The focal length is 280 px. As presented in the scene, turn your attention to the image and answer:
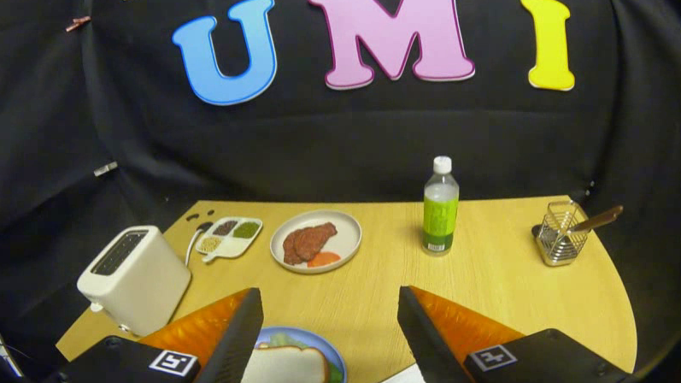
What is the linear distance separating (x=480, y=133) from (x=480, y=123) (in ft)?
0.099

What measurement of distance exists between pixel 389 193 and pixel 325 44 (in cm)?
47.0

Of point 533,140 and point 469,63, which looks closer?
point 469,63

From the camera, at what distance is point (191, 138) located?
2.558ft

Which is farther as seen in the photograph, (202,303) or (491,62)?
(491,62)

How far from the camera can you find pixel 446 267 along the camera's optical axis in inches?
19.57

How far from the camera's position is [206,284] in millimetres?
517

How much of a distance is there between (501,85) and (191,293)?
87.1 centimetres

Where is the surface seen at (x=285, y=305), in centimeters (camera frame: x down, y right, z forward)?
(23.6, -9.6, 45.8)

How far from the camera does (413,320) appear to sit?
0.388 feet

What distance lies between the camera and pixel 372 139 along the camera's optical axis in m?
0.680

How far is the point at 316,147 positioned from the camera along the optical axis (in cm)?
72.1

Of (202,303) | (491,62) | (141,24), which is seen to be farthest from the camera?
(141,24)

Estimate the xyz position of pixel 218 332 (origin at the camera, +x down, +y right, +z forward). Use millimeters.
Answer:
(68, -51, 96)

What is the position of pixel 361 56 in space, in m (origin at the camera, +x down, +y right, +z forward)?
(-0.349, 0.049, 0.566)

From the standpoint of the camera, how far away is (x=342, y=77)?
0.602 m

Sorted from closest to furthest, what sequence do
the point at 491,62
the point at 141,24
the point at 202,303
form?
the point at 202,303 → the point at 491,62 → the point at 141,24

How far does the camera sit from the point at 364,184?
754 millimetres

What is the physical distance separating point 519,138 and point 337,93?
18.94 inches

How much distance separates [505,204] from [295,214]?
0.565 m

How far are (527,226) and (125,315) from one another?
83.3 centimetres

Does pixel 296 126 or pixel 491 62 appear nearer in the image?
pixel 491 62

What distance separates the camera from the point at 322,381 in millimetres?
291
